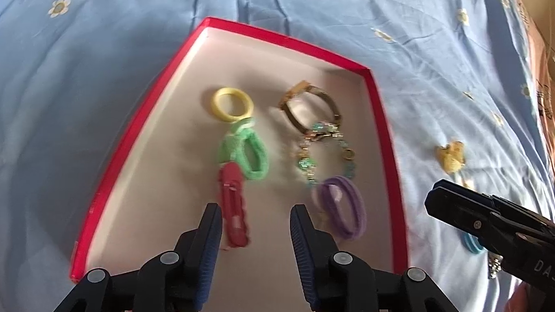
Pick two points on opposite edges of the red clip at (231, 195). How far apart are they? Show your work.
Physical span ≈ 5.7 cm
Edge pixels: (229, 162), (236, 247)
Span in the image = √((236 - 229)² + (247 - 162)²) = 85 px
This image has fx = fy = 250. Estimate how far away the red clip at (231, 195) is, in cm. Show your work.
Distance from the camera = focal length × physical span / span in the image = 250 × 5.7 / 85 = 16.8 cm
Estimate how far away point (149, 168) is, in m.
0.17
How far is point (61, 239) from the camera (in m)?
0.13
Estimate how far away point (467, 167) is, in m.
0.25
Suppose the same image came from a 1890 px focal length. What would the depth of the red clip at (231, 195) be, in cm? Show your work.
Distance from the camera = focal length × physical span / span in the image = 1890 × 5.7 / 85 = 126.7 cm
